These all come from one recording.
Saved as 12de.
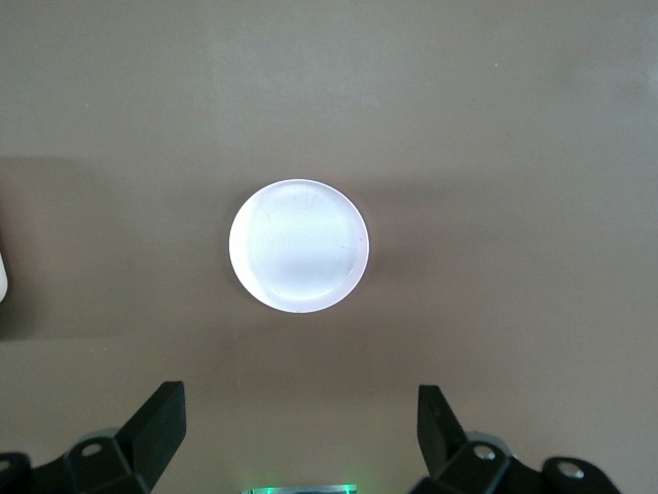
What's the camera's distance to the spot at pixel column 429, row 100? 0.498 m
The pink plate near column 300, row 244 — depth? 0.545 m
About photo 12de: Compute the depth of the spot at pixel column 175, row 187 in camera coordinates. 0.520 m
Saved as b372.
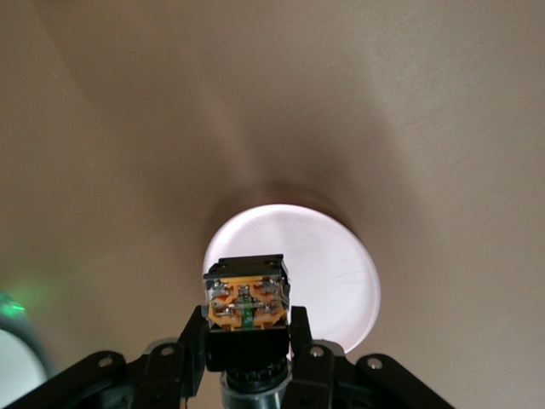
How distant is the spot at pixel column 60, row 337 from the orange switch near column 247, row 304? 0.485 m
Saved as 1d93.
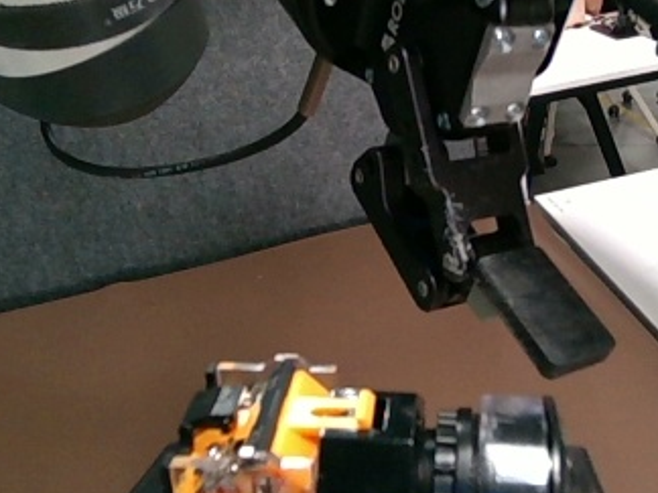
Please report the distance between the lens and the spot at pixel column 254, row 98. 1.296 m
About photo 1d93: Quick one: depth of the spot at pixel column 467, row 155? 0.254 m
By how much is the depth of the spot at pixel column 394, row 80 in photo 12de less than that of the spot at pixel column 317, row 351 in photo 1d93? 0.574 m
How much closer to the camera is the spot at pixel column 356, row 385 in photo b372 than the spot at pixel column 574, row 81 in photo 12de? 0.390 m
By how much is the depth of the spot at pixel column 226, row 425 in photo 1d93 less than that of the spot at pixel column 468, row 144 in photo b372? 0.140 m
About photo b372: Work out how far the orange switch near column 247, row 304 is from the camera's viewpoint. 0.136 m
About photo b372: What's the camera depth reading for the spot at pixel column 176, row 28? 0.318 m
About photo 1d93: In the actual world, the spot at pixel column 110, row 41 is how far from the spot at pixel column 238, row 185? 1.062 m
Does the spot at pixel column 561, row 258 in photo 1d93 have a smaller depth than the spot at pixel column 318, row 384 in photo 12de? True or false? false
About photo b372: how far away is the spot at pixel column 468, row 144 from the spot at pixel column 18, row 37 0.479 m
